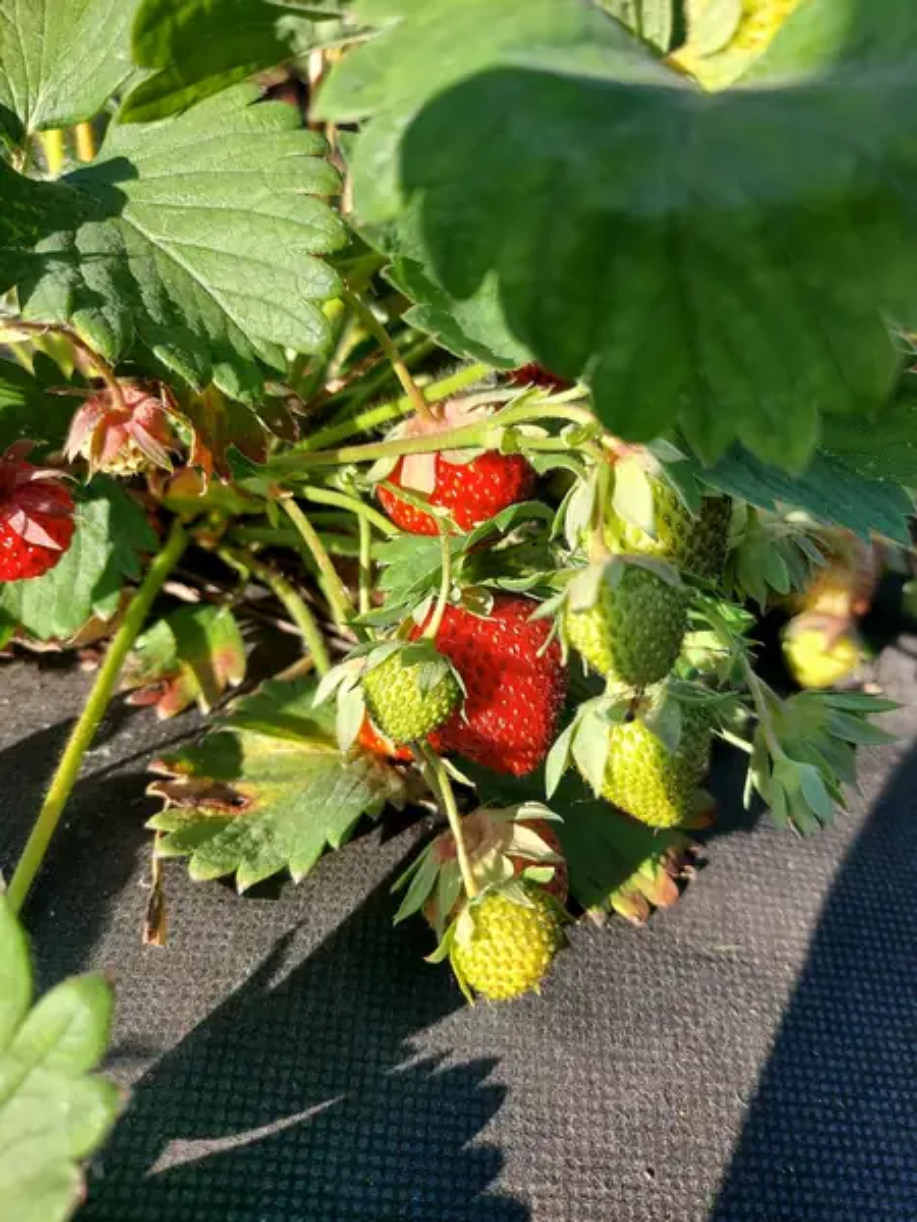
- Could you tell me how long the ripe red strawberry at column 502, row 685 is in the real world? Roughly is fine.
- About 35 millimeters.
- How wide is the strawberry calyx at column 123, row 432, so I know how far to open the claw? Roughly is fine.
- Best guess: 19 millimeters.
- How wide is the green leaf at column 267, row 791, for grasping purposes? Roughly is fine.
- Best guess: 40 millimeters.
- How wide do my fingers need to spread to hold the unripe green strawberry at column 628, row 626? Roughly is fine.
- Close to 21 millimeters.
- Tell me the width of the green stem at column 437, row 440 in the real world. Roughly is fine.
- Around 3 millimeters, I'd say.
